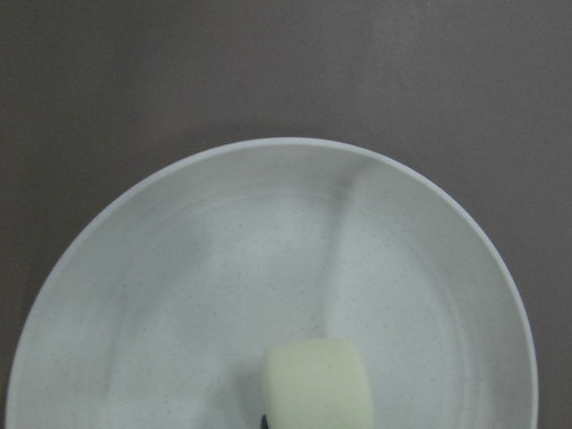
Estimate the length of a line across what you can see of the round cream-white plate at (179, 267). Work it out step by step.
Physical size ≈ 19.5 cm
Opposite edges: (45, 283), (514, 283)
Apparent size = 514 - 45 = 469 px
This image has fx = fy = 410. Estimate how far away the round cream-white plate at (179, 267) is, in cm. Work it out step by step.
Depth = focal length · physical size / apparent size = 410 · 19.5 / 469 = 17.0 cm
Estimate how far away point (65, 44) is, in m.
0.182
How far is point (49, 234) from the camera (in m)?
0.177
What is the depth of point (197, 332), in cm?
18.3
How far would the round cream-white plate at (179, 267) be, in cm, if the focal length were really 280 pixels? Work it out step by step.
Depth = focal length · physical size / apparent size = 280 · 19.5 / 469 = 11.6 cm
